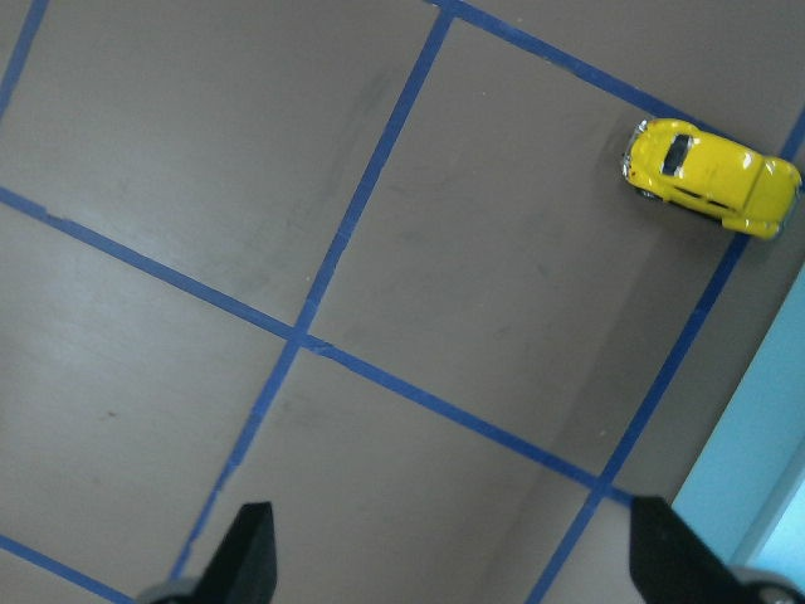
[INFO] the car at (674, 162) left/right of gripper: Right
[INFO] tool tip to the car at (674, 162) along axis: 0.21 m
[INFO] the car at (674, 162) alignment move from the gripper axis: Right: 0.15 m; up: 0.12 m
